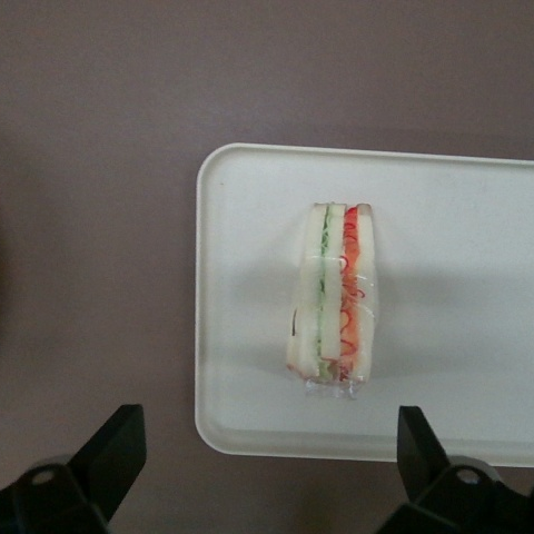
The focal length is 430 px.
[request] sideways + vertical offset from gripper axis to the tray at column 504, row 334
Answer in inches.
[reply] right by 7.2, down by 1.3
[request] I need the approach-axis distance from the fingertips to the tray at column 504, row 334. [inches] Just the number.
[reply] 7.9
